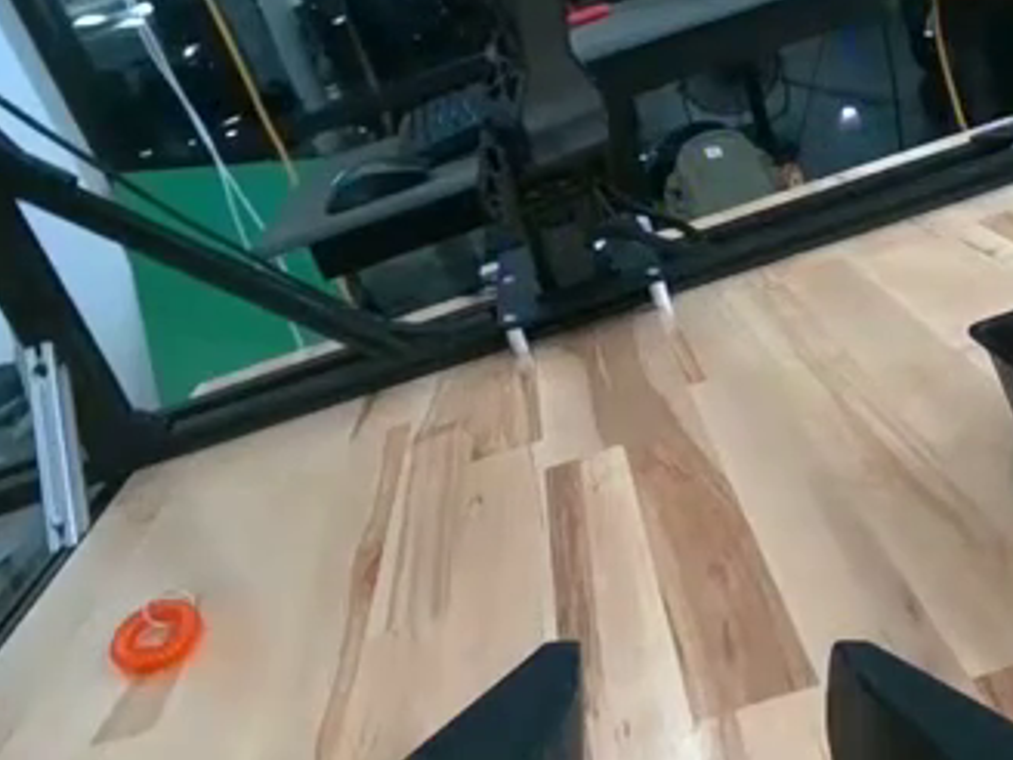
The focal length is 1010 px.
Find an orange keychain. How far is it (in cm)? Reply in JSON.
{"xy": [159, 631], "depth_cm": 49.9}
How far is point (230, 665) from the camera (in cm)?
45.7
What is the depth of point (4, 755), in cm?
44.9
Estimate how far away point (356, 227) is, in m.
1.081
